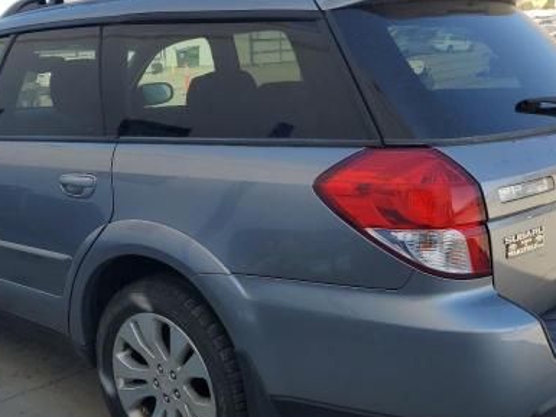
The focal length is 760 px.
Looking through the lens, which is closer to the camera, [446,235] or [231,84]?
[446,235]

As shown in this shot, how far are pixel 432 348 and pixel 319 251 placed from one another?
41 cm

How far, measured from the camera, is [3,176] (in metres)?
3.19

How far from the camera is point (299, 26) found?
95.6 inches

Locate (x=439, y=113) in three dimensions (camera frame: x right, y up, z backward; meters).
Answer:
(0.47, 0.27, -2.24)

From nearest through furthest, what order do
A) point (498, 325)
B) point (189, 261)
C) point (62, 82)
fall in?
point (498, 325), point (189, 261), point (62, 82)

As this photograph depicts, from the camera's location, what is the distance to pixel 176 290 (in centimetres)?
260

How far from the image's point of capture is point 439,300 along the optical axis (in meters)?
2.06

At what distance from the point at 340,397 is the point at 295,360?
17 centimetres

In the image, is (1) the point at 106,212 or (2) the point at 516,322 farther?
(1) the point at 106,212

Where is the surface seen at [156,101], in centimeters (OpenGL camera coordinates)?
(-45, 40, -282)

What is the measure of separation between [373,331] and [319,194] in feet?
1.37

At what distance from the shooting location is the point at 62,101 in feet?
10.2

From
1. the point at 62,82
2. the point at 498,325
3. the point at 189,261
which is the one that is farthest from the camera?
the point at 62,82

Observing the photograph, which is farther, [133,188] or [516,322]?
[133,188]

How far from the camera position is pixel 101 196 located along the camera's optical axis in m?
2.78

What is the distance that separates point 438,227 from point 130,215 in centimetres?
112

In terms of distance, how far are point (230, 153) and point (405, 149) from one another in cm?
59

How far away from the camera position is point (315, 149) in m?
2.28

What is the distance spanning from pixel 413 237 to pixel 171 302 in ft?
3.00

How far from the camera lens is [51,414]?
3329mm

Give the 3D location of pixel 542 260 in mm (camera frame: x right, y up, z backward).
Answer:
(771, -154, -2261)

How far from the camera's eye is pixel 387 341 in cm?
212
